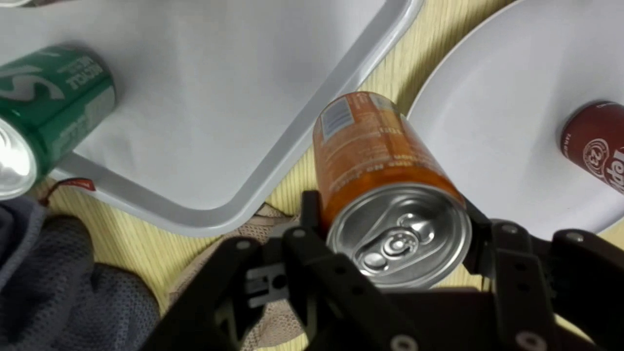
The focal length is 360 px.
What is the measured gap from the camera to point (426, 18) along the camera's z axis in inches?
10.13

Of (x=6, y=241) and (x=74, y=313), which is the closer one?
(x=6, y=241)

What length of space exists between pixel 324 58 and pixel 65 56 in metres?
0.169

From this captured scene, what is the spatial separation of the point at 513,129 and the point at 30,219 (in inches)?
15.03

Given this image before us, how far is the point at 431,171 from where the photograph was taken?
13.4 cm

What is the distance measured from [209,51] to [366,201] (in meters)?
0.183

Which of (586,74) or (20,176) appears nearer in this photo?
(20,176)

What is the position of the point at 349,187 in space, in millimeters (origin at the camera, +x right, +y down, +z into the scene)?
(13, 6, 134)

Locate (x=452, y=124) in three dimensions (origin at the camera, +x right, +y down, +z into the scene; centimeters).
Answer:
(11.4, -4.0, 29.7)

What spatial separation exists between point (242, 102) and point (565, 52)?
25.1 cm

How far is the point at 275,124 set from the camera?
28.6 centimetres

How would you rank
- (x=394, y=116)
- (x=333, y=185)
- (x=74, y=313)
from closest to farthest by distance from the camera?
(x=333, y=185)
(x=394, y=116)
(x=74, y=313)

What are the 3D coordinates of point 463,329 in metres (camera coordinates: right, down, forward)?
(0.034, 0.036, 0.081)

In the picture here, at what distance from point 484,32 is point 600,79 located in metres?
0.117

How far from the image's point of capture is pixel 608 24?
0.867ft

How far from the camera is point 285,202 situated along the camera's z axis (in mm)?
330

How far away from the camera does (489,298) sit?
0.091 meters

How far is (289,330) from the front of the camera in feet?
1.190

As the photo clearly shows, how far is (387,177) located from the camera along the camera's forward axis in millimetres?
130

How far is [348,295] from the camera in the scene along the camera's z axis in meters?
0.083

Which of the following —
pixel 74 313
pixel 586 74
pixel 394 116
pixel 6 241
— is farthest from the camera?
pixel 74 313

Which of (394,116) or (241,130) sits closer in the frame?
(394,116)

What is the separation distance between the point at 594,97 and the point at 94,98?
37.8 cm
